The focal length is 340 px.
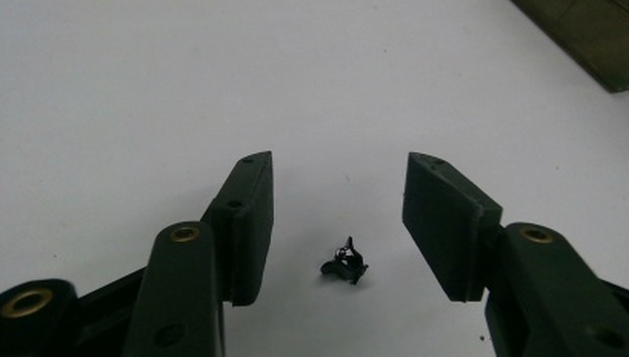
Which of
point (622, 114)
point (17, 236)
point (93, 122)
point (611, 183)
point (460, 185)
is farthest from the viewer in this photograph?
point (622, 114)

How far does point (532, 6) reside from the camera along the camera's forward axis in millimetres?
239

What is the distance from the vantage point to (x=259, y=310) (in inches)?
4.50

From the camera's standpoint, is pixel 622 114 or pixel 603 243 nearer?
pixel 603 243

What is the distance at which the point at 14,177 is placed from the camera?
127 millimetres

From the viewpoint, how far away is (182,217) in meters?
0.128

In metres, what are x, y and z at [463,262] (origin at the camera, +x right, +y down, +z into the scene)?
(0.035, 0.020, 0.078)

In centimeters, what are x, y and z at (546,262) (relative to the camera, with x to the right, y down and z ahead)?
(4.3, 1.6, 6.2)

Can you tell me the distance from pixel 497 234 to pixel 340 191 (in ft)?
0.249

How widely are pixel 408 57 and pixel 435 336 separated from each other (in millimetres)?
154

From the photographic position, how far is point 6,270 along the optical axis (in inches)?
4.32

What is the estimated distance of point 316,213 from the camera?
0.137 metres

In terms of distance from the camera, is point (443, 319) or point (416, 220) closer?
point (416, 220)

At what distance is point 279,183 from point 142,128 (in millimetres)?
65

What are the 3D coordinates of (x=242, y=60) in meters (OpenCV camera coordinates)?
(-0.039, -0.063, 0.178)

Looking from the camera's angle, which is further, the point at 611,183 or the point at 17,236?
the point at 611,183

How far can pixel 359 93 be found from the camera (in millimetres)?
178

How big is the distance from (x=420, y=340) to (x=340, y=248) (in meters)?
0.042

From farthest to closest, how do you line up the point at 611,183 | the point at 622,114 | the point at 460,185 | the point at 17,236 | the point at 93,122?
1. the point at 622,114
2. the point at 611,183
3. the point at 93,122
4. the point at 17,236
5. the point at 460,185

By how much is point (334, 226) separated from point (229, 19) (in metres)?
0.142

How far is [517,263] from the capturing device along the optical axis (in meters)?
0.063

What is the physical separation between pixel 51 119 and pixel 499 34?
266 millimetres

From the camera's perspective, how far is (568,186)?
0.163m
